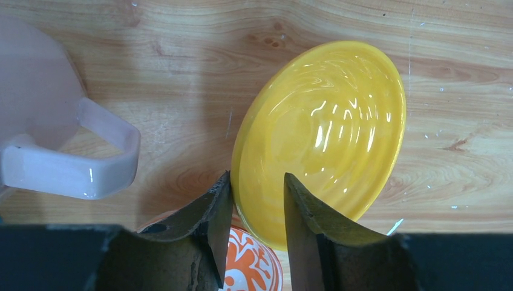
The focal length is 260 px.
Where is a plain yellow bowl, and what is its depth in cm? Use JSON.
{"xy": [321, 131], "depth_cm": 17.7}
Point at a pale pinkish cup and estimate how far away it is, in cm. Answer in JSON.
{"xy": [50, 96], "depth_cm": 10.8}
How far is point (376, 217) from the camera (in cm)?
24.8
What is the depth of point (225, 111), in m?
0.185
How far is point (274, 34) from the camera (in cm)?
17.2
